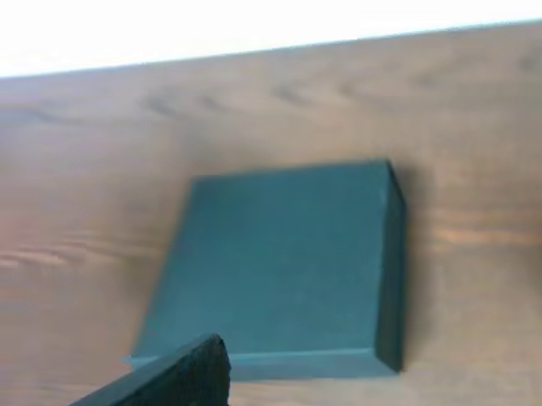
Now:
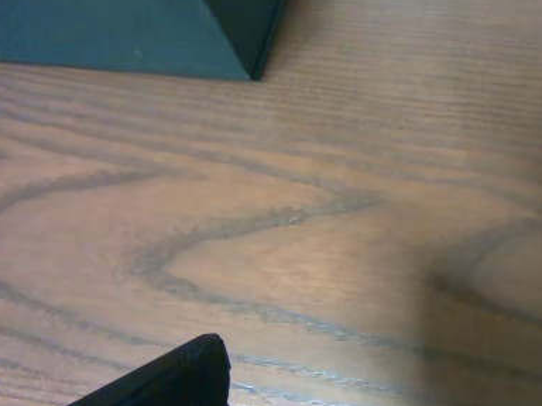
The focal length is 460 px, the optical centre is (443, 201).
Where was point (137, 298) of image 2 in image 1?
out of view
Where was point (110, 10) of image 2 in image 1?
[326, 365]
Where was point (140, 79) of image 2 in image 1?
[328, 380]
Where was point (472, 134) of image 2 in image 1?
[540, 394]
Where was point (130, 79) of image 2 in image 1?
[322, 380]
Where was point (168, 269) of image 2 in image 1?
out of view
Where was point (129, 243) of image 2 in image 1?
out of view
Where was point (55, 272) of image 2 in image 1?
out of view
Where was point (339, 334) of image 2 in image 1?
out of view
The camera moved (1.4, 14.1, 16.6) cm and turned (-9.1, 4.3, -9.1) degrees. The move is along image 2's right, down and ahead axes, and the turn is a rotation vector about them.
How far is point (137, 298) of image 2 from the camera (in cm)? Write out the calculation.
In image 1: out of view, so can't triangulate
Estimated depth ≈ 20.2 cm
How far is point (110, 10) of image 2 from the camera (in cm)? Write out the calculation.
In image 1: (326, 365)
Lens distortion: small
With the camera's turn undone = (326, 365) rotated by (9.1, -4.3, 9.1) degrees = (275, 267)
Parallax in y = 267 - 10 = 257 px
Pixels from centre = 267 - 201 = 66 px
Depth = (focal length * move down - pixels from centre * move ahead) / parallax = (460 * 14.1 - 66 * 16.6) / 257 = (6486 - 1095.6) / 257 = 5390.4 / 257 = 21.0 cm
